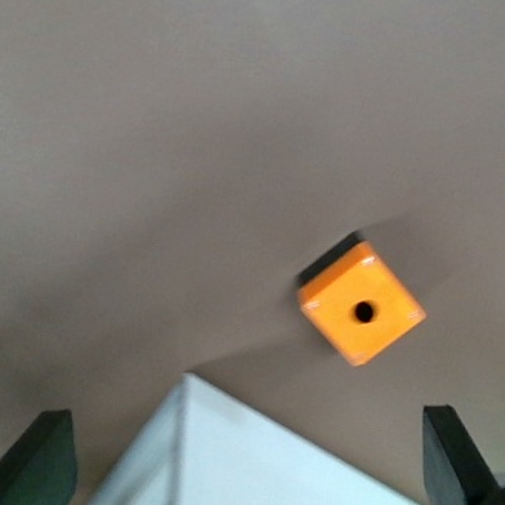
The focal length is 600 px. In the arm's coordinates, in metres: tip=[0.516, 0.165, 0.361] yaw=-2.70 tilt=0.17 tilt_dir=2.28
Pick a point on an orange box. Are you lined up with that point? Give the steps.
Orange box: pixel (350, 293)
Going straight down, the gripper lands at: (250, 156)
Gap right in the image ≈ 0.079 m
Gap up in the image ≈ -0.106 m
Image right, in the arm's axes = (cos(yaw), sin(yaw)) = (cos(-2.70), sin(-2.70)) = (-0.904, -0.427)
Image up, in the arm's axes = (-sin(yaw), cos(yaw)) = (0.427, -0.904)
Move = gap right · image right + gap up · image up = 0.079 · (-0.904, -0.427) + (-0.106) · (0.427, -0.904) = (-0.117, 0.062) m
New position = tip + move = (0.516, 0.165) + (-0.117, 0.062) = (0.399, 0.227) m
Distance to move = √((-0.117)² + 0.062²) = 0.132 m
Lined up (within 0.02 m)? 0.132 ≥ 0.02, so no
